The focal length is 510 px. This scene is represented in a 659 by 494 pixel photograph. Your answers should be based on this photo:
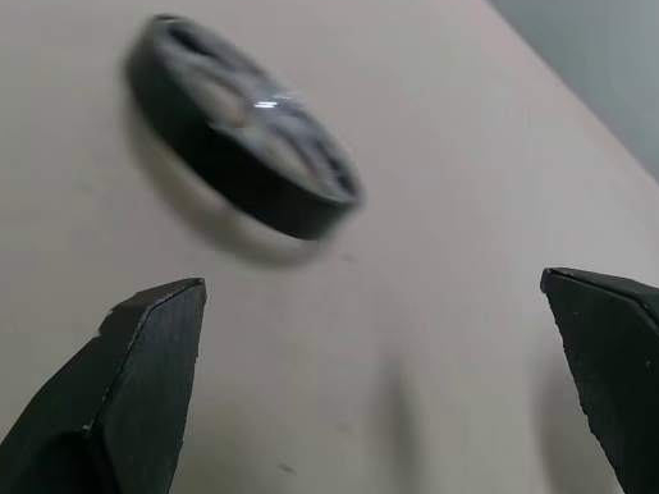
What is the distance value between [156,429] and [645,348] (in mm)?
72

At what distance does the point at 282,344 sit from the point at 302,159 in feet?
0.200

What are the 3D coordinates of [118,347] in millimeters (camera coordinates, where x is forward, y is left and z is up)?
(69, 29, -14)

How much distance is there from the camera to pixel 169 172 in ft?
0.475

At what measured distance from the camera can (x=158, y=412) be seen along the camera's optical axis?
0.076 m

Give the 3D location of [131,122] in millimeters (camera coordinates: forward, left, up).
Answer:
(144, 57, 36)

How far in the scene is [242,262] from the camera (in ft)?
0.484

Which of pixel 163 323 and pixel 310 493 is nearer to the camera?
pixel 163 323

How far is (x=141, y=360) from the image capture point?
0.071 metres

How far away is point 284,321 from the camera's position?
0.148 metres

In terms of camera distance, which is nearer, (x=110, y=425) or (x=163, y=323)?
(x=110, y=425)

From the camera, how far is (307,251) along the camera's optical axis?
0.170m

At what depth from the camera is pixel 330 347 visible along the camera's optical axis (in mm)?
156

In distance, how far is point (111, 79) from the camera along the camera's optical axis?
0.478ft

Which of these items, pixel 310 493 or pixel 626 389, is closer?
pixel 626 389

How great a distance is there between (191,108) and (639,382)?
0.114 m

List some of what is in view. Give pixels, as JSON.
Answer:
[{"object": "rotor", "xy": [242, 124]}]
